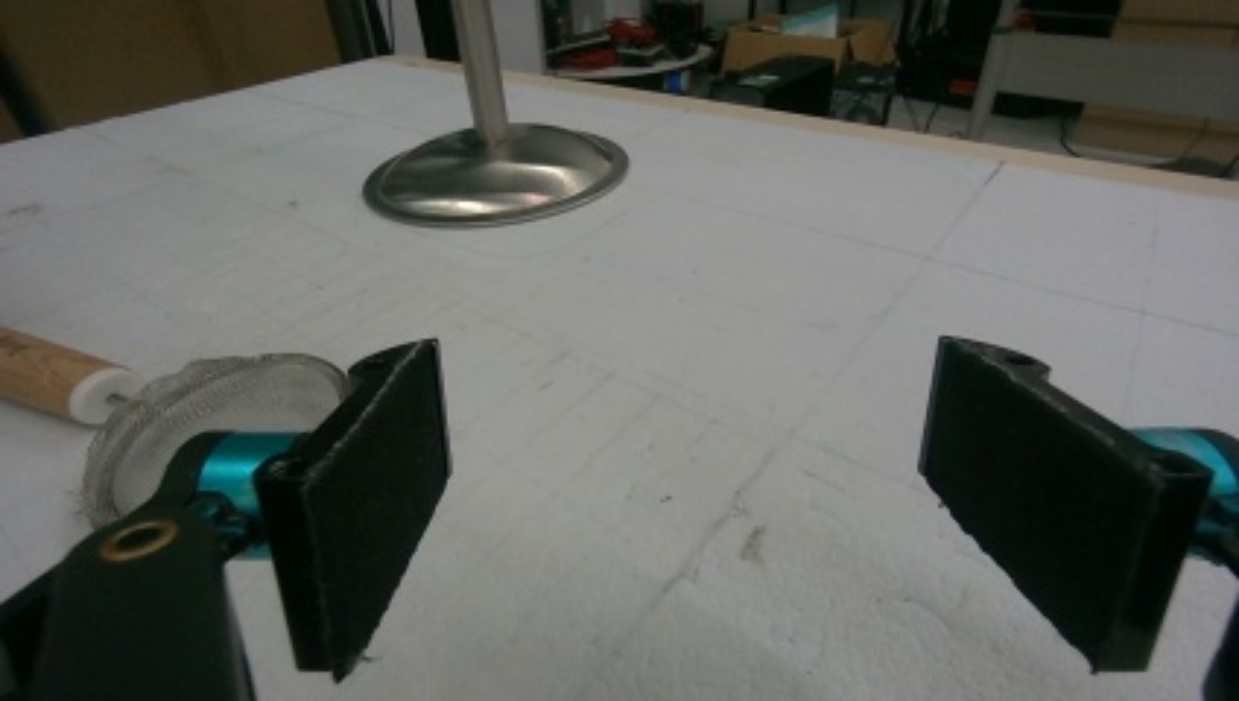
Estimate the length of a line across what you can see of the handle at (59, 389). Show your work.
Real size ≈ 1.9 cm
Endpoints: (52, 413), (72, 352)
Apparent size = √((72 - 52)² + (413 - 352)²) = 64 px
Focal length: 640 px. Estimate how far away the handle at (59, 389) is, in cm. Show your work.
Distance from the camera = focal length · real size / apparent size = 640 · 1.9 / 64 = 19.0 cm
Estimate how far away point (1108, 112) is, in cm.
204.7
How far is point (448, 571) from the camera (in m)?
0.15
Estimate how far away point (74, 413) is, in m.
0.19
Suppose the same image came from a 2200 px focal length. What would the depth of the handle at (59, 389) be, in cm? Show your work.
Distance from the camera = focal length · real size / apparent size = 2200 · 1.9 / 64 = 65.3 cm
